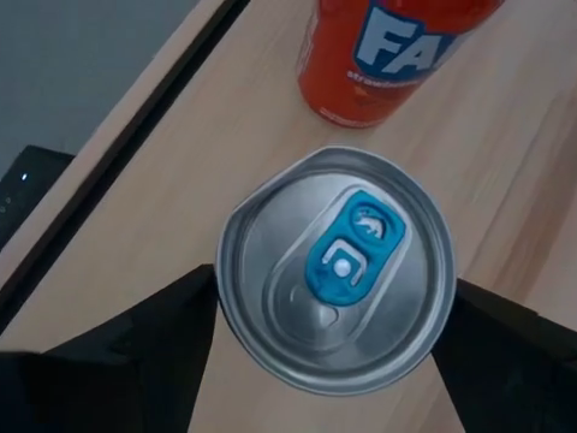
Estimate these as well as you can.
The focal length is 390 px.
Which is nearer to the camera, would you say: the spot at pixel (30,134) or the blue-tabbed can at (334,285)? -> the blue-tabbed can at (334,285)
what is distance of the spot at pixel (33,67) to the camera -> 1.086 m
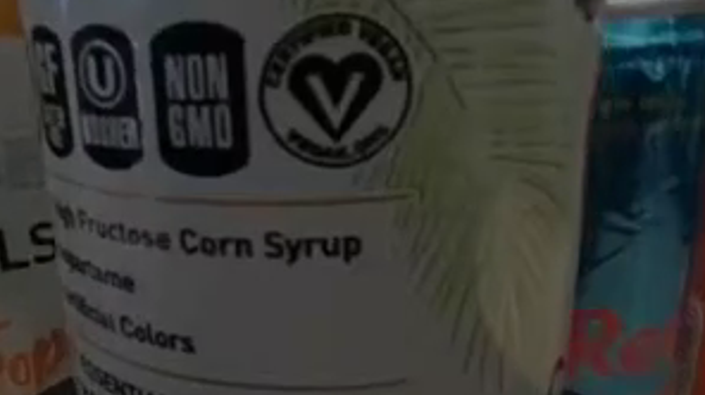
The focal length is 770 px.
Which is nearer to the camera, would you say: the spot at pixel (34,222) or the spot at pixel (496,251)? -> the spot at pixel (496,251)
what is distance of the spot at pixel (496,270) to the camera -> 0.068 m
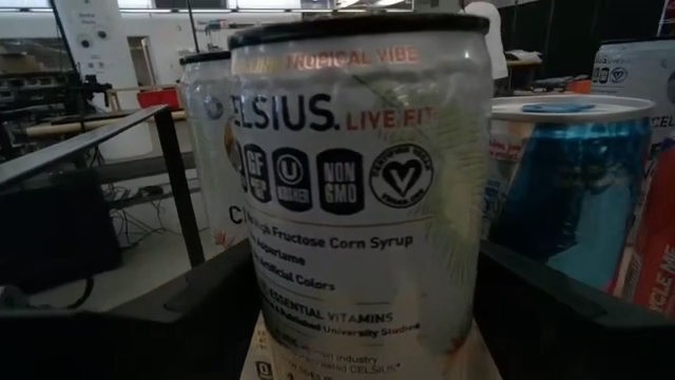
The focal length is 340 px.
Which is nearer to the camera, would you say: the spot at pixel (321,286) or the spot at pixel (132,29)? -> the spot at pixel (321,286)
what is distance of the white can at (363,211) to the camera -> 0.064 m
